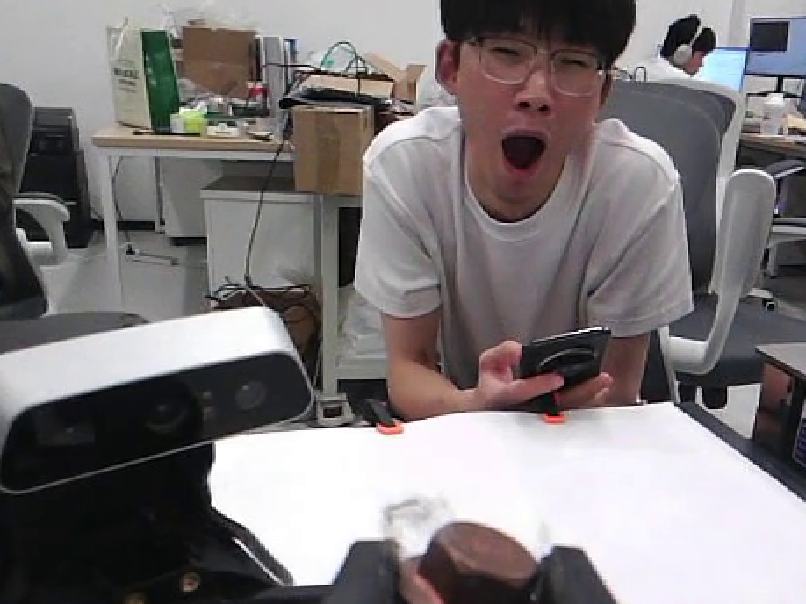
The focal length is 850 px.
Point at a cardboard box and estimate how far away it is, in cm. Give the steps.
Pixel: (220, 57)
Endpoints: (184, 59), (255, 65)
Apparent span = √((255 - 184)² + (65 - 59)²) = 71 px
Real span ≈ 22.0 cm
Depth = focal length · real span / apparent span = 850 · 22.0 / 71 = 263.4 cm
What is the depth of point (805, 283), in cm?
329.5
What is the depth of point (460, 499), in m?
0.588
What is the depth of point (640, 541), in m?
0.548
